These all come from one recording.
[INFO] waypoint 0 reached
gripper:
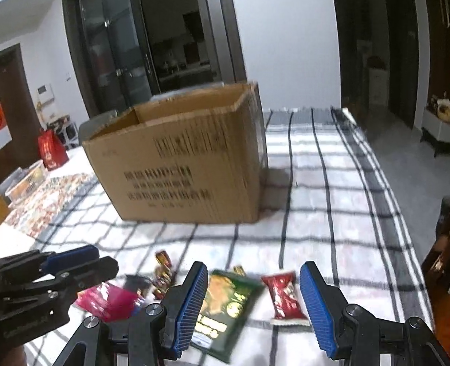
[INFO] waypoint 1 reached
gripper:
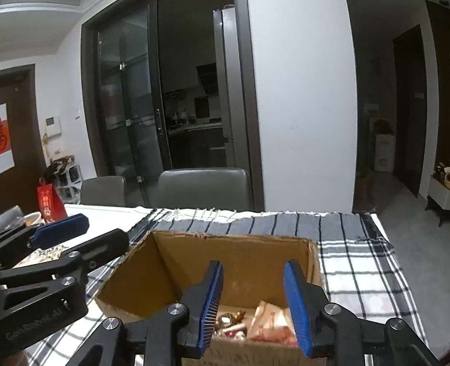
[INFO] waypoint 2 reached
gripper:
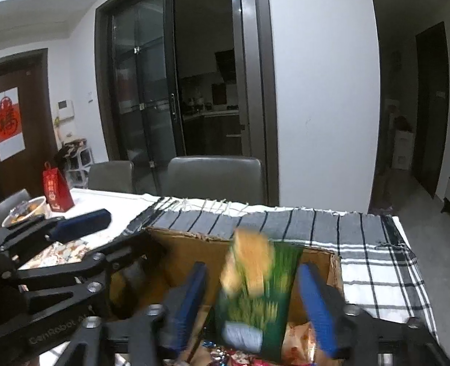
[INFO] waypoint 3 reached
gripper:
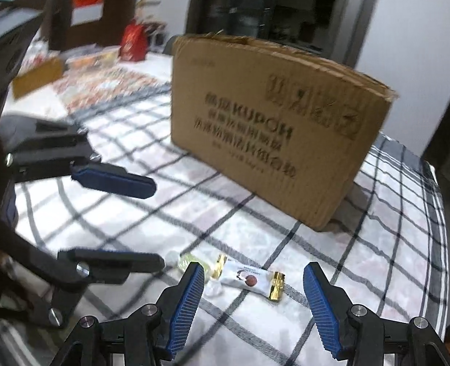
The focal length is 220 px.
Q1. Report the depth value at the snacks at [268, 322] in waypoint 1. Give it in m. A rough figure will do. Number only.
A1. 0.26

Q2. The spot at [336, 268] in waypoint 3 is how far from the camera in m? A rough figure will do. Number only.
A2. 0.18

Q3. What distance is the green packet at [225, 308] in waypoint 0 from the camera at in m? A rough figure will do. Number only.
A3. 0.18

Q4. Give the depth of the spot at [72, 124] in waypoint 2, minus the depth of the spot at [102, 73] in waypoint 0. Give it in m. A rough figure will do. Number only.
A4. 0.25

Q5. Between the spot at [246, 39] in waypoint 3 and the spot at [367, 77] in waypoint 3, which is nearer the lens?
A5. spot at [367, 77] in waypoint 3

